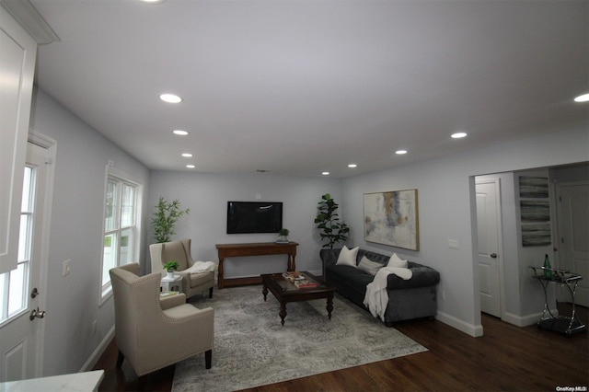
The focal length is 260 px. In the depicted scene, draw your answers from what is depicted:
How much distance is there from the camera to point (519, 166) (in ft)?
9.42

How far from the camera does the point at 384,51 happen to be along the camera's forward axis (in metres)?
1.27

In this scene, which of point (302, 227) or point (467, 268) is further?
point (302, 227)

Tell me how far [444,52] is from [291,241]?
503 centimetres

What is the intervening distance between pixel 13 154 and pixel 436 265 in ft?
14.6

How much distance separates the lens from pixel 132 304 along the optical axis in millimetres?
2217

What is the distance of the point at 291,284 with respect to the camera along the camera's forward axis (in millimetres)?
3871

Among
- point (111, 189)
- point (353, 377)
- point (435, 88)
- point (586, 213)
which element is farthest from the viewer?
point (586, 213)

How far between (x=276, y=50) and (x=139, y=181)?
3862 millimetres

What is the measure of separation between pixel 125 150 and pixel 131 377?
8.63ft

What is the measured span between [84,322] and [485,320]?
4.94 meters

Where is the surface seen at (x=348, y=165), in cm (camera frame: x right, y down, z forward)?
(94, -54, 454)

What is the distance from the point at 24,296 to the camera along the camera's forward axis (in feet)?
5.49

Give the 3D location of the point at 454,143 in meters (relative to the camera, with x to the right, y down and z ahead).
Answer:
(1.86, -0.62, 3.02)

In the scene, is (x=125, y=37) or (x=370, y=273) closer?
(x=125, y=37)

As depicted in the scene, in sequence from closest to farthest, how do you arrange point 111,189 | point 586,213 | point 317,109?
point 317,109, point 111,189, point 586,213

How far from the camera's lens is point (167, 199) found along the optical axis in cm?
529

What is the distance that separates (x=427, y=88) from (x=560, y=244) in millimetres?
4875

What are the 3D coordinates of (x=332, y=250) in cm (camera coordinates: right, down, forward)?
(81, 115, 546)

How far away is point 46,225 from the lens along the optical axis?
1.85m

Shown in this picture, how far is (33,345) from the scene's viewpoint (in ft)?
5.70

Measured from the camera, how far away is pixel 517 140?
9.42 feet

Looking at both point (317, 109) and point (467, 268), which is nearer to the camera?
point (317, 109)
